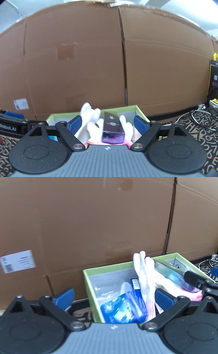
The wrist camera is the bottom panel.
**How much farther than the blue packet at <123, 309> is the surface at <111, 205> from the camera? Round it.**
6 cm

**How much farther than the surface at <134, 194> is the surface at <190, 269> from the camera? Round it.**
6 cm

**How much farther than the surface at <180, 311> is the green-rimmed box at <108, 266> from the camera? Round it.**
22 cm

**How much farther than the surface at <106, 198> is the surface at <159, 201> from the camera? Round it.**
5 cm

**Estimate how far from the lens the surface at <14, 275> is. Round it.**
22 cm

